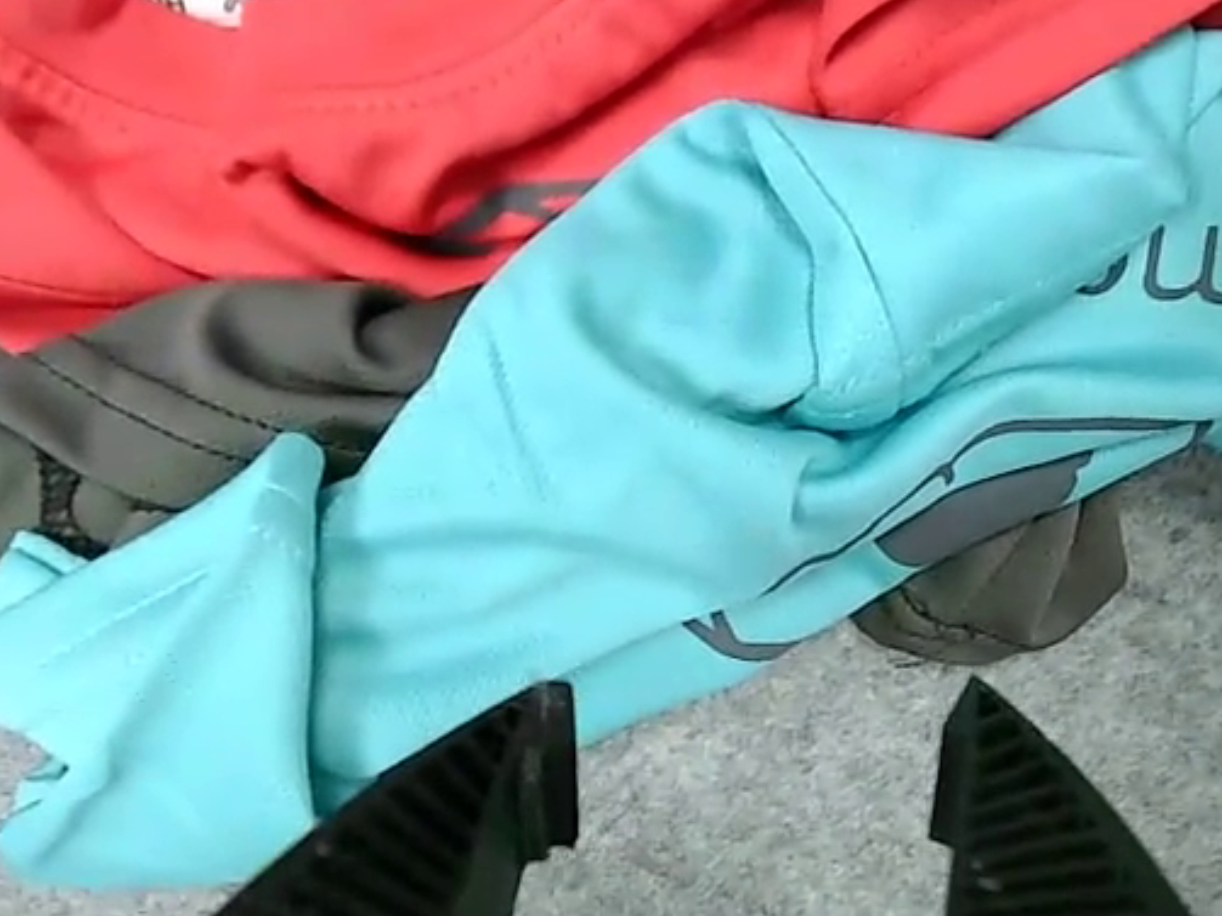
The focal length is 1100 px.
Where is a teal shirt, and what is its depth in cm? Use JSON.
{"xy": [807, 353], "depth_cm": 16.9}
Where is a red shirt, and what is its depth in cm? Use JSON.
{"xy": [100, 151], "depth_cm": 17.7}
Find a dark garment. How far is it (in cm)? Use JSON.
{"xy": [105, 431], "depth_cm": 16.8}
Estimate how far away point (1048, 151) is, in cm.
16.9
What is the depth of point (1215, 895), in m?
0.263
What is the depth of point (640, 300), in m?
0.166
